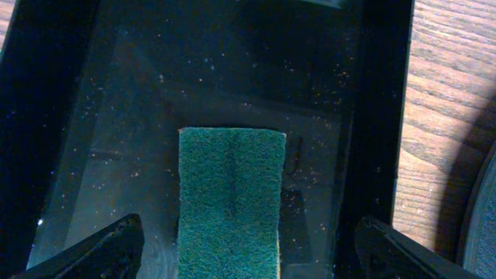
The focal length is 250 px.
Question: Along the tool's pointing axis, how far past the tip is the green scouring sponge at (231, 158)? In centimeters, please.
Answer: approx. 4.9 cm

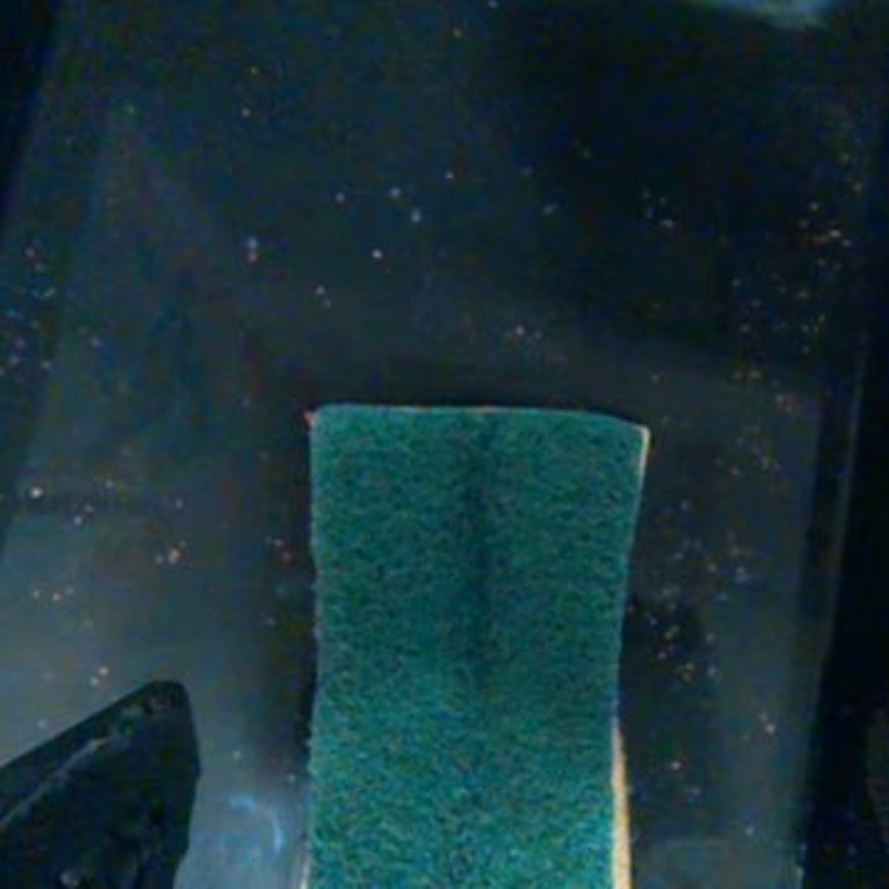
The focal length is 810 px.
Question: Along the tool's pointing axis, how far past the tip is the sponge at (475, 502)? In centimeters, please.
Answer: approx. 5.3 cm

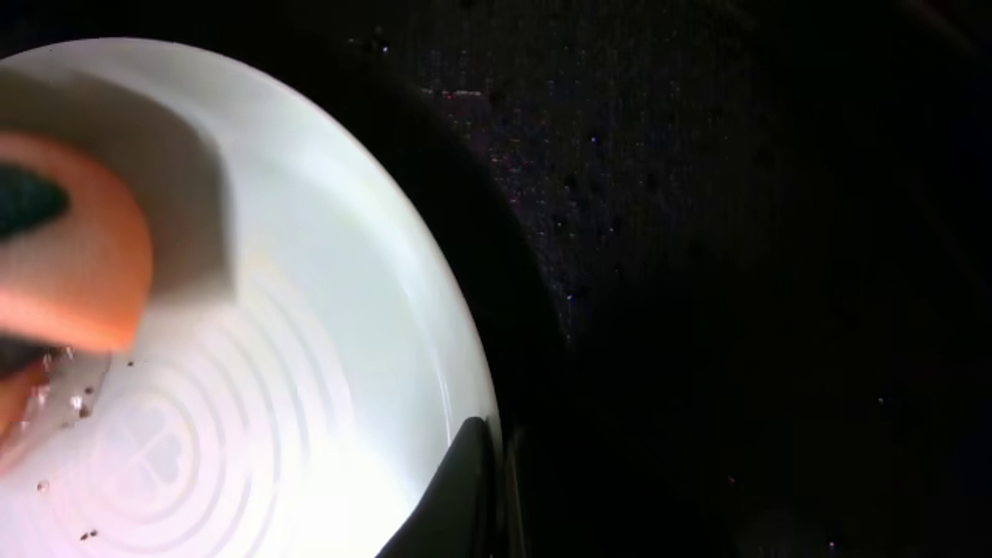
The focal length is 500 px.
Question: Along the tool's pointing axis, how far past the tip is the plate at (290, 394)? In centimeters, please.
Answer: approx. 2.2 cm

